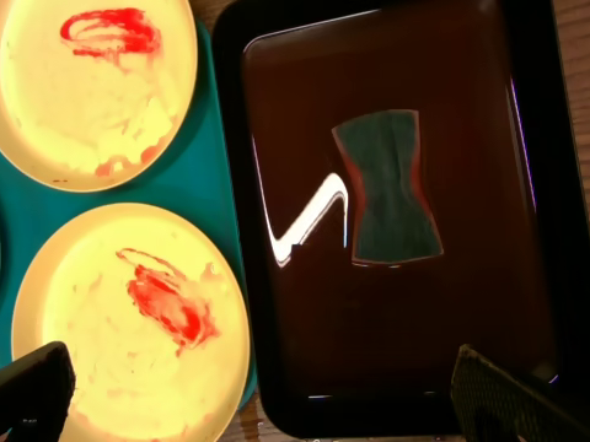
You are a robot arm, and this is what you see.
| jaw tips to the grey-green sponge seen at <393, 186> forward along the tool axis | 172 mm |
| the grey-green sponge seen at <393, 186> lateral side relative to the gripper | right |
